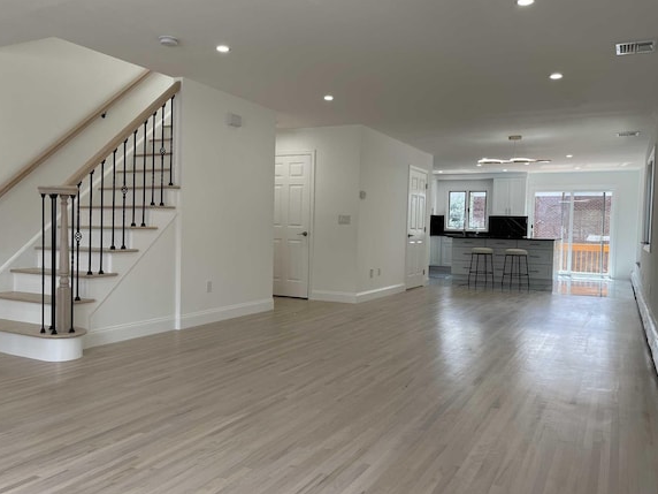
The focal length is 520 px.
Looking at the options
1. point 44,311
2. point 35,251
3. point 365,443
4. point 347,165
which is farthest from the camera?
point 347,165

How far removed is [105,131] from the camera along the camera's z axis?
19.4 ft

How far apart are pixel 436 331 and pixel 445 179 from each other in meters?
9.27

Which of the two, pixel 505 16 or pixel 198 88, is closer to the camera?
pixel 505 16

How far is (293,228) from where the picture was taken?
307 inches

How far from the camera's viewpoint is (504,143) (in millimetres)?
8796

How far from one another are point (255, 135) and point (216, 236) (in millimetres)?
1394

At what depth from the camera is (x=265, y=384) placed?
138 inches

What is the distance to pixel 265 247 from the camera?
21.4ft

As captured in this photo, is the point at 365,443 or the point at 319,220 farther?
the point at 319,220

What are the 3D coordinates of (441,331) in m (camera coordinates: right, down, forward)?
(1.17, 0.88, 5.45)

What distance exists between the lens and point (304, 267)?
772cm

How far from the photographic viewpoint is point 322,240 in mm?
7579

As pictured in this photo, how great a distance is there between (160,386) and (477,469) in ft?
6.79

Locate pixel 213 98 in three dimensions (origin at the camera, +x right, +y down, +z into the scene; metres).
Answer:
(-1.24, -1.59, 5.63)

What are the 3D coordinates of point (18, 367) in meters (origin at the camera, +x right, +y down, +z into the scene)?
(-2.20, 0.86, 3.75)

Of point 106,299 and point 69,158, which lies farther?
point 69,158

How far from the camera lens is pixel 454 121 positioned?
22.9 ft

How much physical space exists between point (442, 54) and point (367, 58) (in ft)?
2.06

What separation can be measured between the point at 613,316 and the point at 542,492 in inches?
211

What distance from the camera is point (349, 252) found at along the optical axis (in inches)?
292

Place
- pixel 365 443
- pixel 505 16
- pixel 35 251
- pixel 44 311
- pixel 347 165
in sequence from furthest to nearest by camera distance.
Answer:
1. pixel 347 165
2. pixel 35 251
3. pixel 44 311
4. pixel 505 16
5. pixel 365 443

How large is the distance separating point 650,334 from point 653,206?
165 cm
